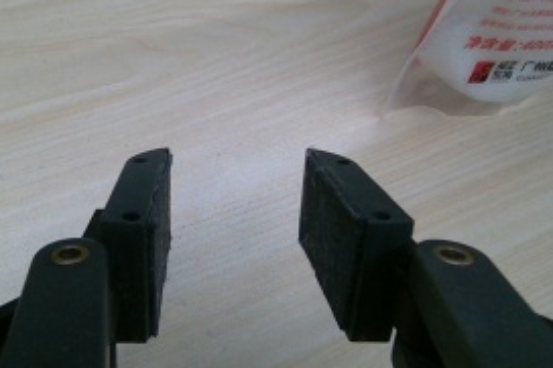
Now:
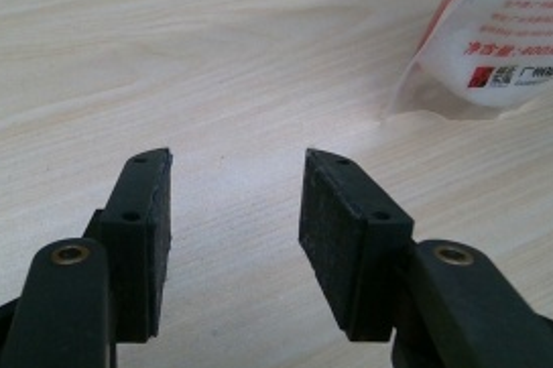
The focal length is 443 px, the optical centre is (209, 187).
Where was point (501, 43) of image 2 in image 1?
[502, 37]
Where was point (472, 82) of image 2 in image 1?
[472, 77]
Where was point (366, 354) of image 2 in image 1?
[366, 355]
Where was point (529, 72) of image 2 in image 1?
[531, 66]
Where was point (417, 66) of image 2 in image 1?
[417, 61]
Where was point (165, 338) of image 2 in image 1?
[162, 338]
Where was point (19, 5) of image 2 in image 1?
out of view
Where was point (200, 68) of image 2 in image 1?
[196, 63]
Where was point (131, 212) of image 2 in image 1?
on the gripper
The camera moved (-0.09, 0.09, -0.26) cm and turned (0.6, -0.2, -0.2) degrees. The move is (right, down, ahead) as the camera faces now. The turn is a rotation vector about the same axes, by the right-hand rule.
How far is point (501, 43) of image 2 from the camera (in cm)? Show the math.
In image 1: (502, 37)
Lens distortion: small
With the camera's turn undone = (502, 37) rotated by (-0.6, 0.2, 0.2) degrees = (504, 43)
Disparity in x = 504 − 501 = 3 px, too small to triangulate
Depth by eye ≈ 15.6 cm
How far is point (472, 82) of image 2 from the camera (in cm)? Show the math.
In image 1: (472, 77)
Lens distortion: small
With the camera's turn undone = (472, 77) rotated by (-0.6, 0.2, 0.2) degrees = (474, 83)
Disparity in x = 474 − 472 = 2 px, too small to triangulate
Depth by eye ≈ 17.1 cm
